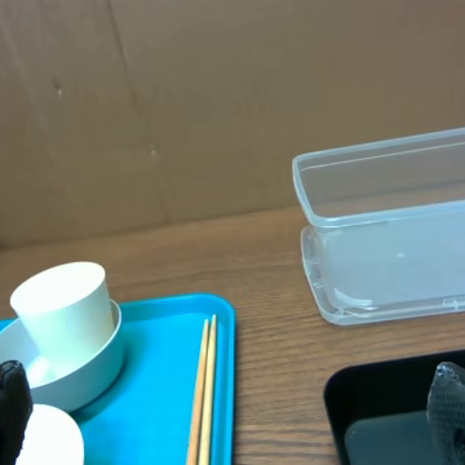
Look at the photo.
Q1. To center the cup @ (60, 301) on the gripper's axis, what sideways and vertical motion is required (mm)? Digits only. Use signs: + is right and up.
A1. -138, -123

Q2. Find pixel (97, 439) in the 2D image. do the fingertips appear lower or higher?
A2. higher

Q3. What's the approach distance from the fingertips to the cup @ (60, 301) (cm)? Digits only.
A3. 21.4

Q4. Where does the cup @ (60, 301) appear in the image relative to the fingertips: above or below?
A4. above

